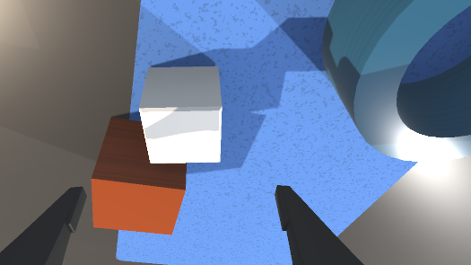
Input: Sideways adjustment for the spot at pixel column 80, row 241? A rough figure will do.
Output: 12 centimeters to the left
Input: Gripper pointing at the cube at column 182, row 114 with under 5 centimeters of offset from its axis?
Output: yes
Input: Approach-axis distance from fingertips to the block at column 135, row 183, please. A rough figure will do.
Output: 2 centimeters
